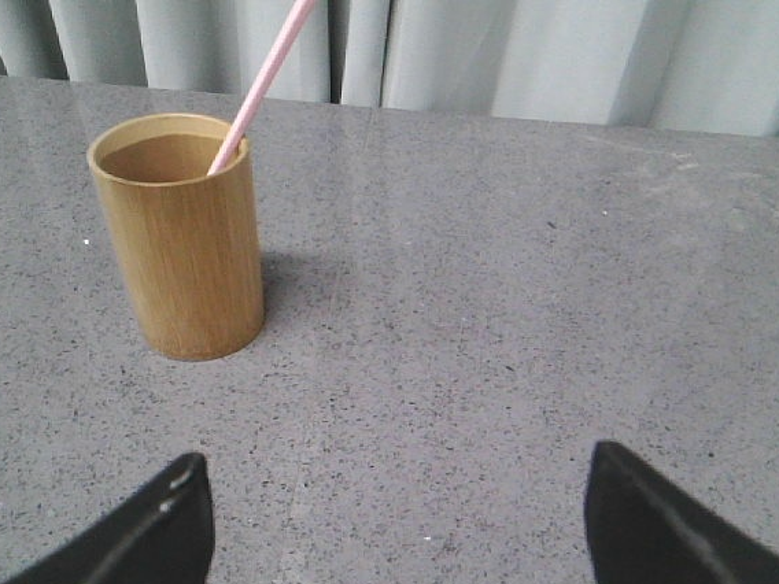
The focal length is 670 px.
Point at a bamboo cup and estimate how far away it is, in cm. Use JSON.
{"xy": [180, 222], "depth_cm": 34.8}
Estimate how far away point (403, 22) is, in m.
0.641
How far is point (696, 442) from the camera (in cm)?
39.7
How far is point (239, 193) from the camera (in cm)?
36.3
